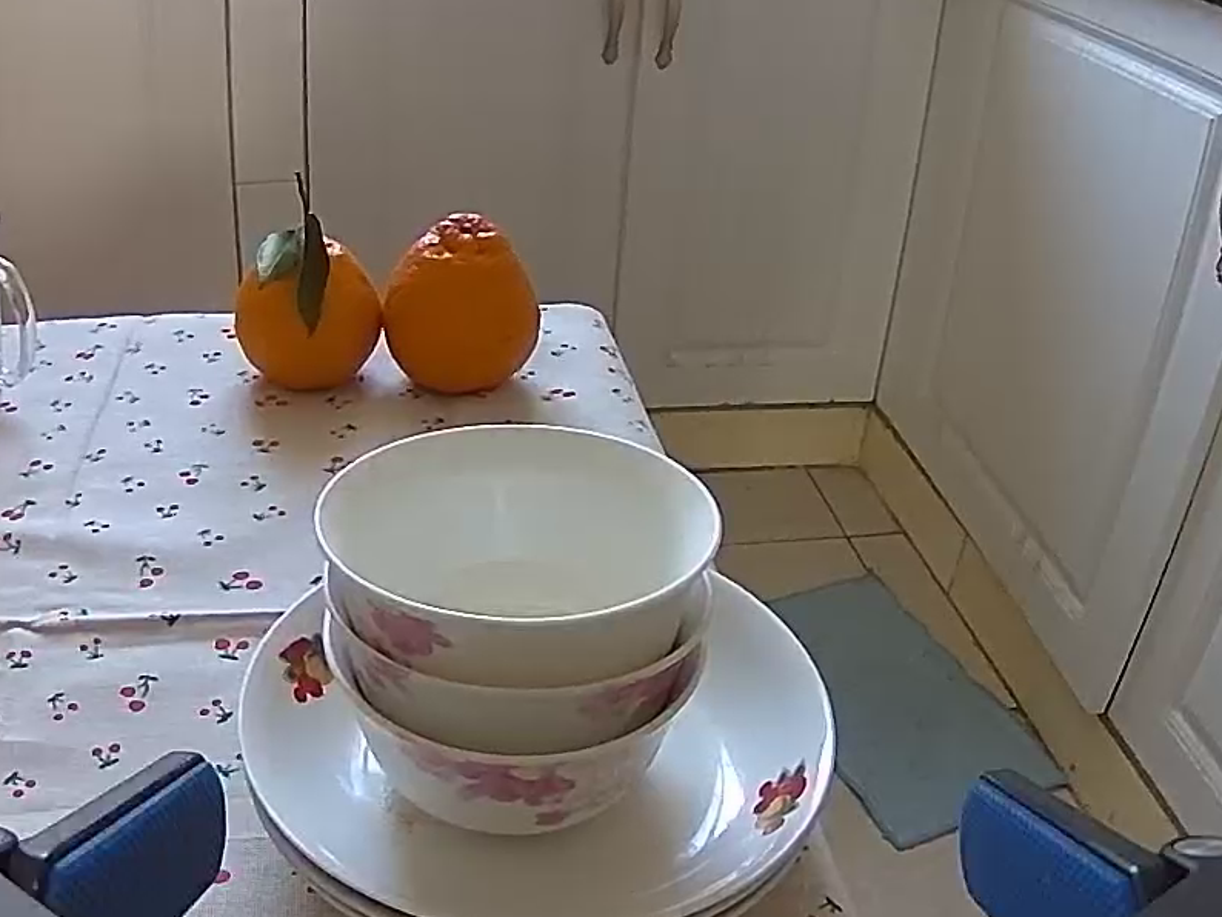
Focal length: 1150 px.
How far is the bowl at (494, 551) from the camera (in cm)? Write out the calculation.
Actual size ≈ 10.4 cm
Edge pixels: (325, 556), (713, 556)
Size in the image = 713 - 325 = 388 px
Distance from the camera = focal length * actual size / size in the image = 1150 * 10.4 / 388 = 30.8 cm
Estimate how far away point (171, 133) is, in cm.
120.1
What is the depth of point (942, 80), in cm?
129.3
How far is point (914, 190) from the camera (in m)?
1.40
